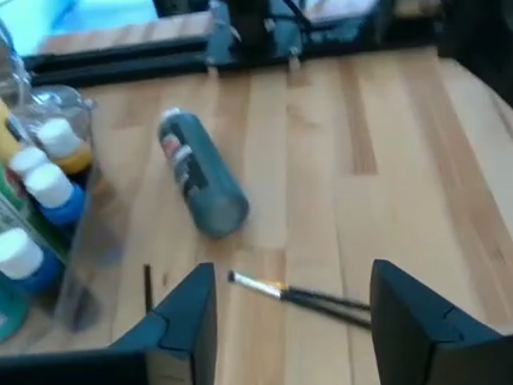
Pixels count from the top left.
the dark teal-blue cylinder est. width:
4cm
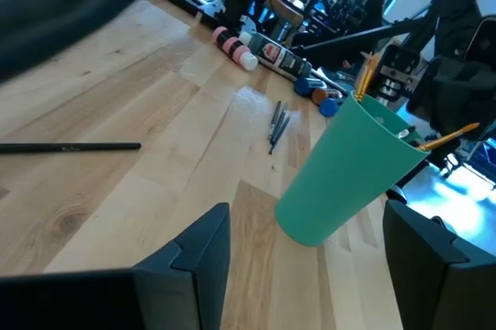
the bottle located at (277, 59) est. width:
5cm
